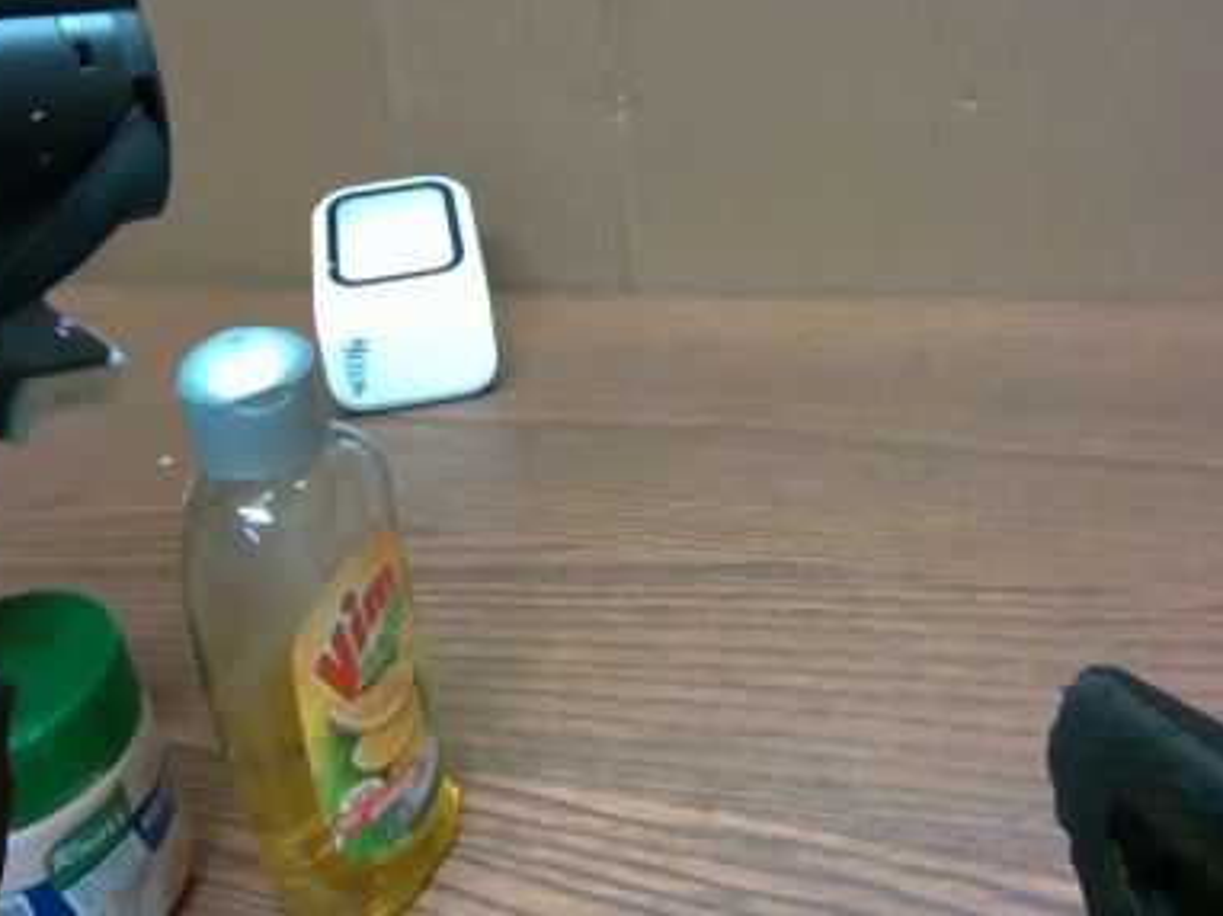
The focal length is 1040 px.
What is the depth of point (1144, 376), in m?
0.498
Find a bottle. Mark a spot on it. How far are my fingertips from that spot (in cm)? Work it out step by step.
Where the fingertips would meet: at (555, 717), depth ≈ 9.5 cm
Bottle: at (299, 606), depth ≈ 23.9 cm
Ahead = object depth - fingertip depth = 23.9 - 9.5 = 14.4 cm
Right of the fingertips ≈ -5.9 cm
Down from the fingertips ≈ 2.8 cm
Distance = sqrt(ahead^2 + right^2 + down^2) = sqrt(14.4^2 + (-5.9)^2 + 2.8^2) = 15.8 cm
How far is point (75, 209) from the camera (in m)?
0.228
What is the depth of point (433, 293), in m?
0.535
